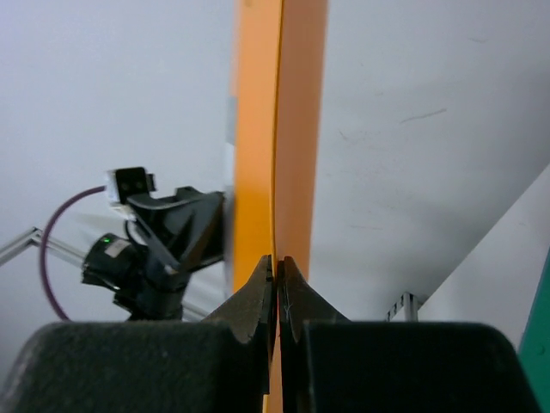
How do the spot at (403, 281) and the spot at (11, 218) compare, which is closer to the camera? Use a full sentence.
Weighing the spot at (403, 281) against the spot at (11, 218) for camera distance, the nearer is the spot at (403, 281).

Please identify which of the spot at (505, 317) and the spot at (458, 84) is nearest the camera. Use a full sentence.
Between the spot at (505, 317) and the spot at (458, 84), the one more in the foreground is the spot at (505, 317).

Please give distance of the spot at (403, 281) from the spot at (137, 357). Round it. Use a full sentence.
In the real scene, the spot at (403, 281) and the spot at (137, 357) are separated by 78 centimetres, point to point.

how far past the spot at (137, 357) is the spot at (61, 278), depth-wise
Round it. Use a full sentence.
Relative to the camera, the spot at (61, 278) is deeper than the spot at (137, 357) by 111 centimetres.

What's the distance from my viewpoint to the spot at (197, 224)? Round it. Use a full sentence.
The estimated depth of the spot at (197, 224) from the camera is 31 centimetres.

